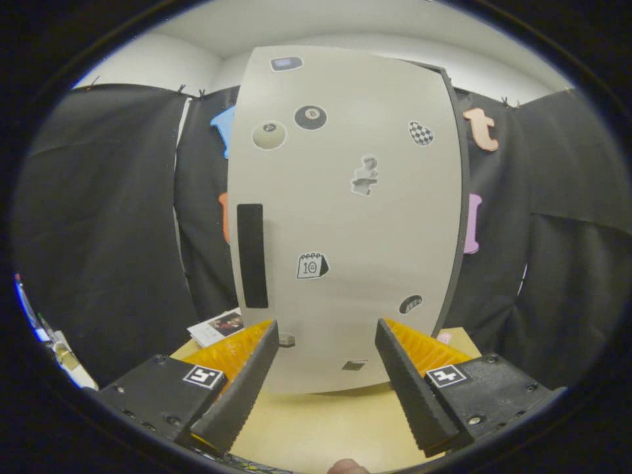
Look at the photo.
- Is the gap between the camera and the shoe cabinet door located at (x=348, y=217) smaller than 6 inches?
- No.
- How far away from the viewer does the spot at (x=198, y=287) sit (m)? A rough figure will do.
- 0.92 metres.
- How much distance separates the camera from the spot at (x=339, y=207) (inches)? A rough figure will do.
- 10 inches.
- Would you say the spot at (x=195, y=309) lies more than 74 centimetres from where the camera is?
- Yes.
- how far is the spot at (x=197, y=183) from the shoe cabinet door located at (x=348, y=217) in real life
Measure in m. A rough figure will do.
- 0.84 metres.
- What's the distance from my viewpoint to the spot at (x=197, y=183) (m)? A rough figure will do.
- 0.82 metres.
